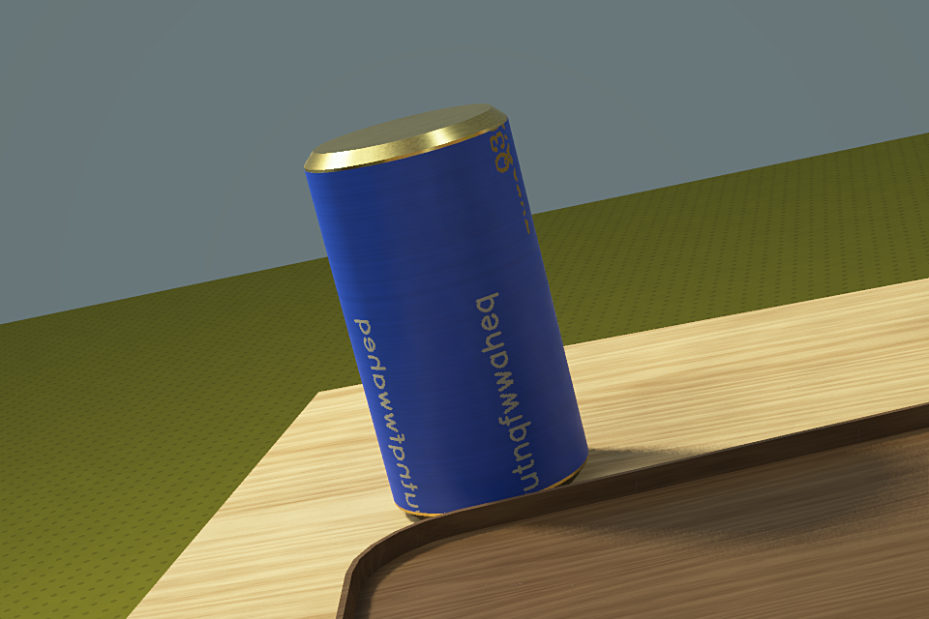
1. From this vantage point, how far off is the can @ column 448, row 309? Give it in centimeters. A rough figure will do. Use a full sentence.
The can @ column 448, row 309 sits 53 cm from the camera.
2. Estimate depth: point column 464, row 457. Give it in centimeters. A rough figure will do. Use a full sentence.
By my estimate, point column 464, row 457 is 54 cm from the camera.
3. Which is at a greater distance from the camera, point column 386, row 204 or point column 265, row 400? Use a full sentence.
Depth comparison of point column 386, row 204 and point column 265, row 400: the farther is point column 265, row 400.
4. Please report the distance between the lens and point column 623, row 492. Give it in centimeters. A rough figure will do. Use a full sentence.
Point column 623, row 492 sits 53 cm from the camera.
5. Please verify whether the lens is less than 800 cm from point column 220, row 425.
yes
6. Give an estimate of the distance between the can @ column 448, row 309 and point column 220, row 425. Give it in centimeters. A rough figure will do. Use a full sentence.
The can @ column 448, row 309 and point column 220, row 425 sit about 323 cm from each other.
